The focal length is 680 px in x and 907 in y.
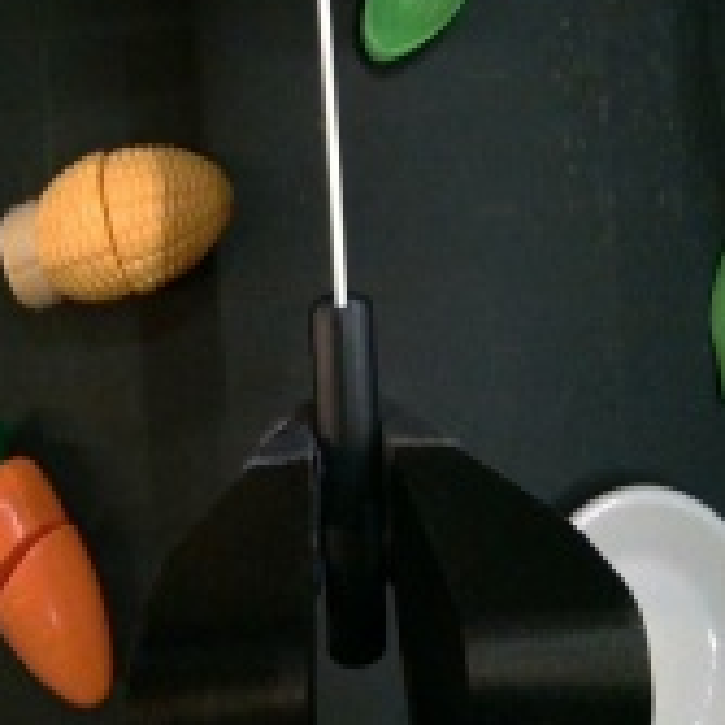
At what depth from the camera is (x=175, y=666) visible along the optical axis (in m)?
0.071

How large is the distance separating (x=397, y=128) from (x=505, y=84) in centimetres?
4.5

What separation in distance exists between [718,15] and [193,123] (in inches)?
8.27

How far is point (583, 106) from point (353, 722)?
0.638 feet

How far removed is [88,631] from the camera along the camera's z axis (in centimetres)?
22.1

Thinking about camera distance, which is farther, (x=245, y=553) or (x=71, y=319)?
(x=71, y=319)

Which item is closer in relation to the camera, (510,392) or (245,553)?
(245,553)

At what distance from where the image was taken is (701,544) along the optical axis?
10.12 inches

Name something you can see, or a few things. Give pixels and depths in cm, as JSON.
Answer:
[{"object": "carrot", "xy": [28, 566], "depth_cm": 21.1}, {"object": "white plate", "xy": [679, 649], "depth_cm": 25.8}, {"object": "toy corn", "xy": [119, 223], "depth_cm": 21.2}]

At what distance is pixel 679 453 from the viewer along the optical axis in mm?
265

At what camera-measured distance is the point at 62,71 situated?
245mm

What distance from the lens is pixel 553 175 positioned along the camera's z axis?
0.265 meters

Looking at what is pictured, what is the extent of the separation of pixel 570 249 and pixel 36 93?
0.205 m

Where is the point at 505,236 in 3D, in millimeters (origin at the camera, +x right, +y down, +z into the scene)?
(54, -36, 262)

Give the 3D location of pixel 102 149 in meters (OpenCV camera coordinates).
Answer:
(-0.096, -0.059, 0.245)

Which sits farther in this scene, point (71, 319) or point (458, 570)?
point (71, 319)

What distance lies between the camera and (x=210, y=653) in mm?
71

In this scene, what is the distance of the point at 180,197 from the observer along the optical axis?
217 mm
